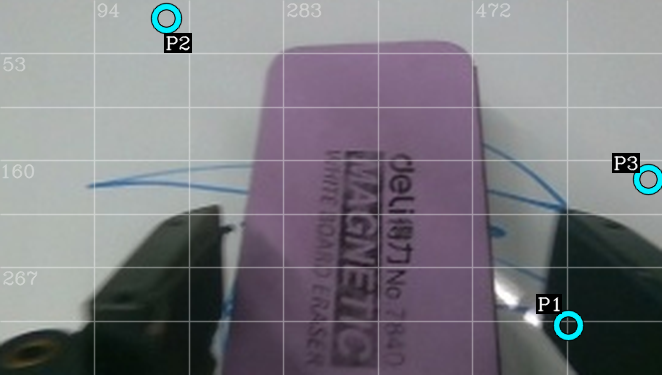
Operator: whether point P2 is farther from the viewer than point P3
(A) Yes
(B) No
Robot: (A)
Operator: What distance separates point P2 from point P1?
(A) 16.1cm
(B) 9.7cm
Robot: (A)
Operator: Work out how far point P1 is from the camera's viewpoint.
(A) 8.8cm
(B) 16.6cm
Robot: (A)
